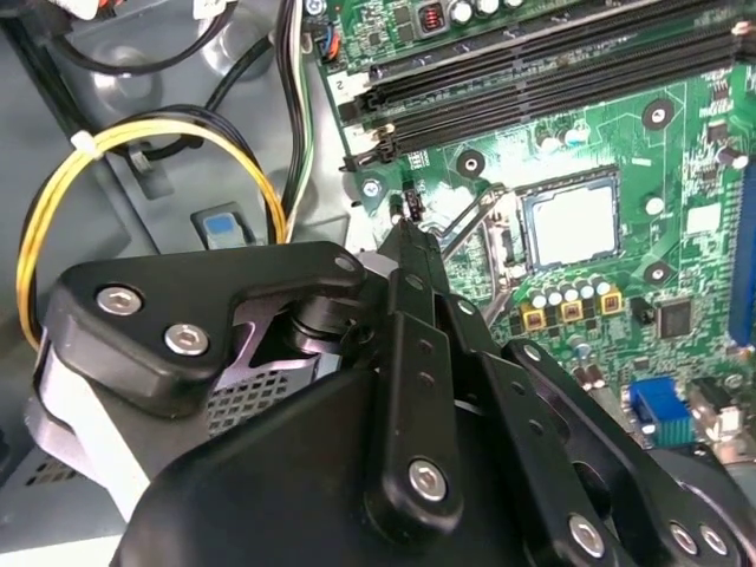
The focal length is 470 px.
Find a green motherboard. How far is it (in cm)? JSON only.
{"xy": [571, 160], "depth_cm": 19.5}
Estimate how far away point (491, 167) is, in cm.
19.8
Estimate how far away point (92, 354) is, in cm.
7.0
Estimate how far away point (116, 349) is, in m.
0.069
